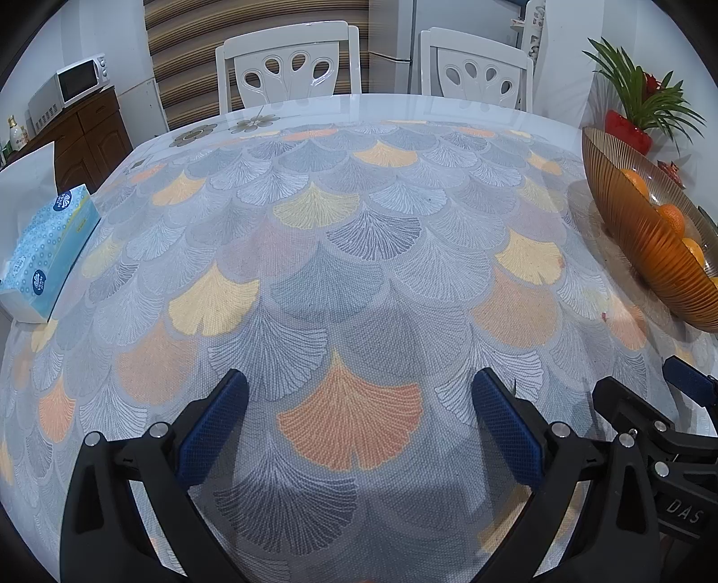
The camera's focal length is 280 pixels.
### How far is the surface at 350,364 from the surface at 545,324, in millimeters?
Approximately 107 millimeters.

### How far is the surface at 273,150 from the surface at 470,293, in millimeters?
Approximately 209 millimeters.

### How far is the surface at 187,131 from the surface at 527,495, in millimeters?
Approximately 612 millimeters.

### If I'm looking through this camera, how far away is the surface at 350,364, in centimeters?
11.6 centimeters.

